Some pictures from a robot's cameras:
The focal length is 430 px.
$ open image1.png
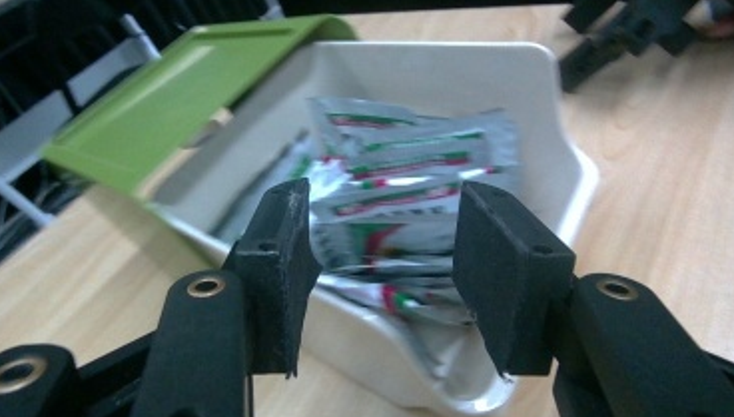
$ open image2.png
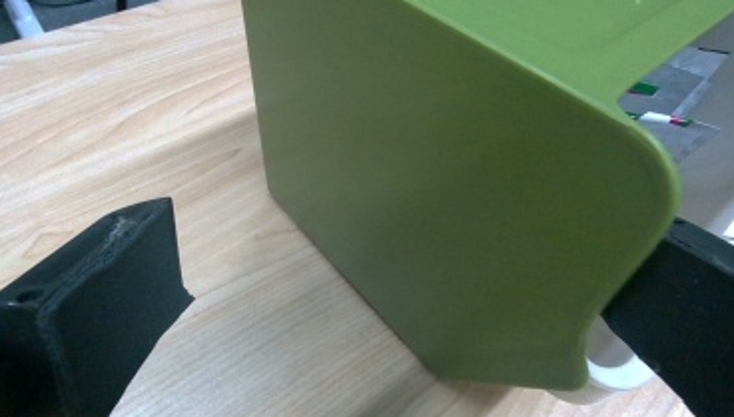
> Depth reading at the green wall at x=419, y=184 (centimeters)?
The camera is 11.5cm from the green wall at x=419, y=184.
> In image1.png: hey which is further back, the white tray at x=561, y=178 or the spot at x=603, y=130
The spot at x=603, y=130.
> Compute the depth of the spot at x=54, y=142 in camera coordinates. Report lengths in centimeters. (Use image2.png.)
Maybe 23.0cm.
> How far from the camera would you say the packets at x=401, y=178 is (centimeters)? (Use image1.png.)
The camera is 20.5cm from the packets at x=401, y=178.
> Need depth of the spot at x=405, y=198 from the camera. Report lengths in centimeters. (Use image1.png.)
Close to 20.0cm.
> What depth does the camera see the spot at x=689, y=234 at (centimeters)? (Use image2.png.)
About 7.0cm from the camera.
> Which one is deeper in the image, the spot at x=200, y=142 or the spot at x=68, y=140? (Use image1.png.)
The more distant is the spot at x=68, y=140.
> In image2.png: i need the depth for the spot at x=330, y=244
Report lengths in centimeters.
Its depth is about 18.4cm.
